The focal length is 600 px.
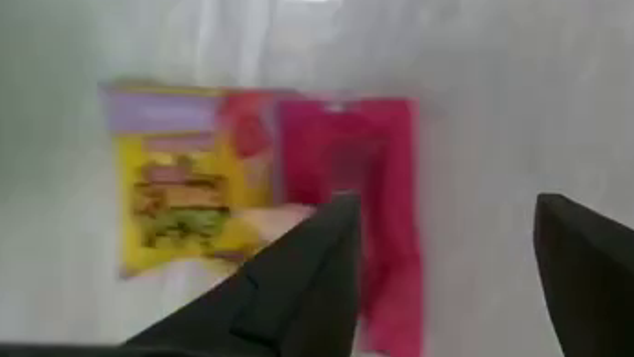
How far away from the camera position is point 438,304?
0.833 feet

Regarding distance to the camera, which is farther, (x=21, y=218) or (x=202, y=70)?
(x=21, y=218)

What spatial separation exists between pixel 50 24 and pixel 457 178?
0.170 metres

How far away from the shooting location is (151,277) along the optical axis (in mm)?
260

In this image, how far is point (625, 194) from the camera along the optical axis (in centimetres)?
23.4

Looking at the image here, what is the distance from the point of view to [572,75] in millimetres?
224

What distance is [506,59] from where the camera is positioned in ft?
0.738

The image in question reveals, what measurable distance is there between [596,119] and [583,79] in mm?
18

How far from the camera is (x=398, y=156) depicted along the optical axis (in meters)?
0.234

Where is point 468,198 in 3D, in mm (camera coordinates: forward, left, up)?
(241, -63, -8)

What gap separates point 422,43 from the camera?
0.226 meters

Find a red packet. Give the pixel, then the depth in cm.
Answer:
(393, 183), 23.4 cm

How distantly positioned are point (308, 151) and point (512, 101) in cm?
8.3

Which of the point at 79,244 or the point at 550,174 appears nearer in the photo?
the point at 550,174

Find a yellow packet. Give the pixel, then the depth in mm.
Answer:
[180, 176], 227 mm

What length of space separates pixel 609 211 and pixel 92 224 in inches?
8.39

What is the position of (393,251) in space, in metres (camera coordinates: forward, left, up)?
(0.239, -0.031, -0.029)

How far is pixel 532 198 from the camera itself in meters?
0.238

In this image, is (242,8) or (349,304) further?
(242,8)
